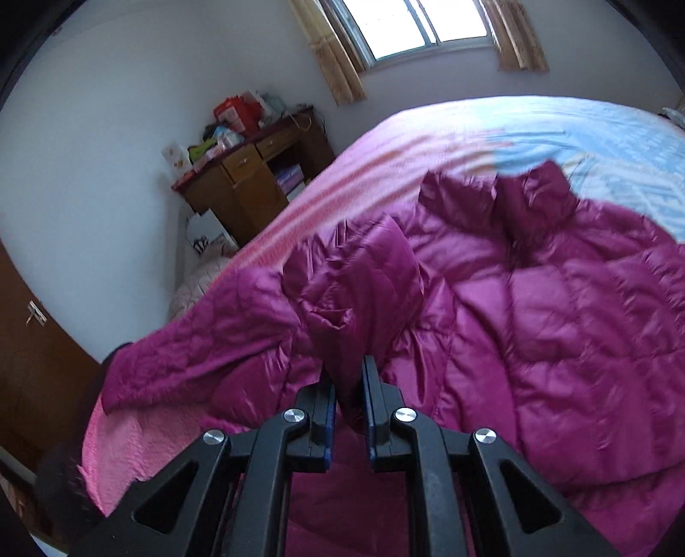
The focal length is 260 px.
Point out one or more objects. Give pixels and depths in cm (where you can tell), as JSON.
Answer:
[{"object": "jacket", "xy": [535, 309], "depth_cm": 14.1}, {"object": "window", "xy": [421, 25]}, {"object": "cluttered wooden desk", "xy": [252, 179], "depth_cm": 134.6}, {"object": "pink patterned bedspread", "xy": [342, 171], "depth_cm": 50.0}]

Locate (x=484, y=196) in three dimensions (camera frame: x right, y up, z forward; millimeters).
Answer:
(126, 87, 201)

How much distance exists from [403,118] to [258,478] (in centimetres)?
101.7

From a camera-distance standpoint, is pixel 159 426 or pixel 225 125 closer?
pixel 159 426

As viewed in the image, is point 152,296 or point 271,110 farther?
point 271,110

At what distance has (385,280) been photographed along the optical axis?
13.3 centimetres

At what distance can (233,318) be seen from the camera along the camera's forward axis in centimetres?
24.2

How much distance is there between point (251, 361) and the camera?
202mm

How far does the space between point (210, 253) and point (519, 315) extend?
5.492 feet

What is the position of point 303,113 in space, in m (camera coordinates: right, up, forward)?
(-0.303, 1.322, 1.594)

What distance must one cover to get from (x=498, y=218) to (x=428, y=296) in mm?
105

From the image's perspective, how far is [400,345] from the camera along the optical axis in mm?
157

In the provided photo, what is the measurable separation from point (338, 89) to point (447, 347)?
1.904 metres

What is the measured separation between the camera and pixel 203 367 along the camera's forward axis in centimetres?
21.7

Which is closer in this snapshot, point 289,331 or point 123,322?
point 289,331

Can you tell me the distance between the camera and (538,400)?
0.105 m

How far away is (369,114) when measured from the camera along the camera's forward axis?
156.8 cm

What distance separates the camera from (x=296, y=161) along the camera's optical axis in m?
1.758
